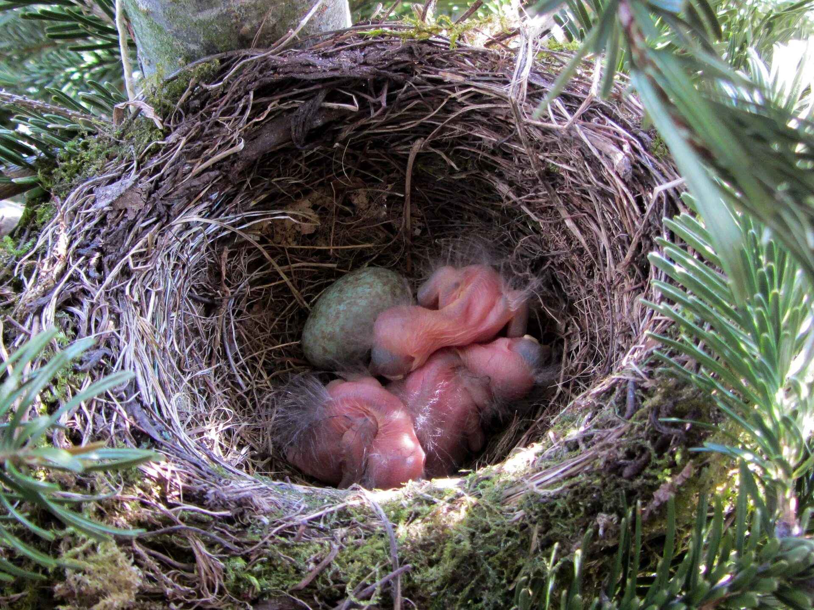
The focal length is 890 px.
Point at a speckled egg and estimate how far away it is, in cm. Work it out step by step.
Position in the image: (351, 316)
Endpoints: (309, 361), (391, 271)
Size in the image = sqrt((391 - 309)**2 + (361 - 271)**2) = 122 px
Real size ~ 2.9 cm
Depth = focal length * real size / size in the image = 890 * 2.9 / 122 = 21.2 cm
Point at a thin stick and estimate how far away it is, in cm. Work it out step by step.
Position in the image: (407, 201)
Endpoints: (407, 271), (415, 141)
Size in the image = sqrt((415 - 407)**2 + (271 - 141)**2) = 130 px
Real size ~ 3.1 cm
Depth = focal length * real size / size in the image = 890 * 3.1 / 130 = 21.2 cm
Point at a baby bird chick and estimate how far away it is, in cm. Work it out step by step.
Position in the image: (466, 396)
Endpoints: (418, 438), (531, 337)
Size in the image = sqrt((531 - 418)**2 + (438 - 337)**2) = 152 px
Real size ~ 3.4 cm
Depth = focal length * real size / size in the image = 890 * 3.4 / 152 = 19.9 cm
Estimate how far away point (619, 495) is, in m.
0.13
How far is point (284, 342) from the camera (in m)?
0.21
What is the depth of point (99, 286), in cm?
16.4
